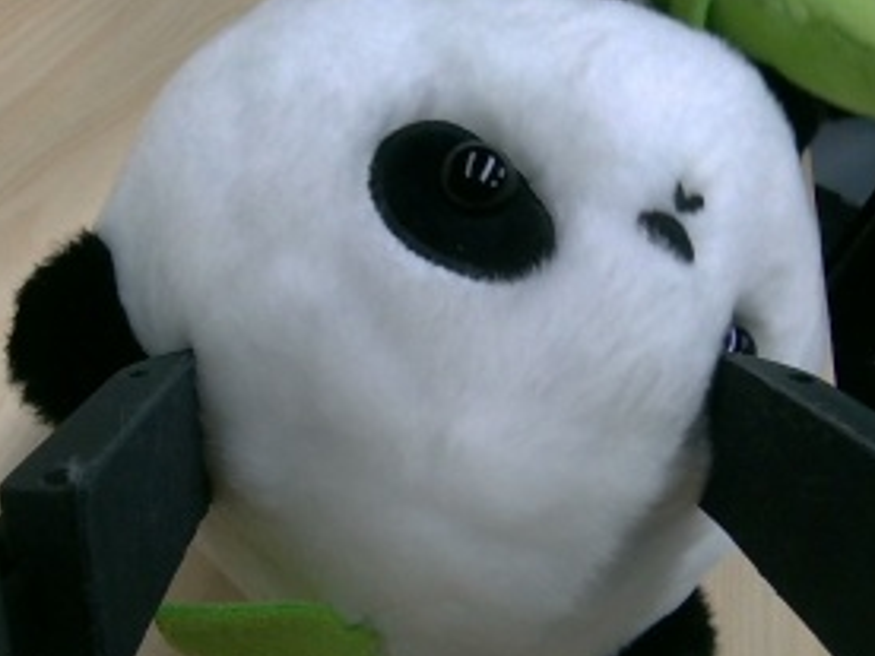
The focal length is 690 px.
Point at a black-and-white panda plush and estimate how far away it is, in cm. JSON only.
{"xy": [458, 226], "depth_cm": 8.2}
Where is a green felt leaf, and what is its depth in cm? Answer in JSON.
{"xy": [229, 635], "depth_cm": 9.1}
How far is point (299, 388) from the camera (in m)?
0.085
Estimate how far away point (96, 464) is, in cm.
6.4
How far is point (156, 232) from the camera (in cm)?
9.2
